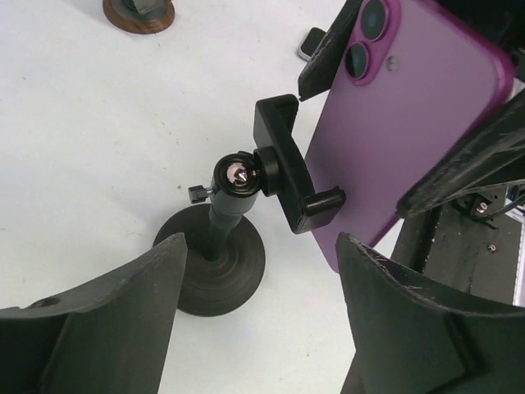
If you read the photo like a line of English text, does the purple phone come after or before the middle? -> after
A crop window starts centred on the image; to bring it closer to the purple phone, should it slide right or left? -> right
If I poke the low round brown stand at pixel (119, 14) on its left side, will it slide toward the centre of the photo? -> yes
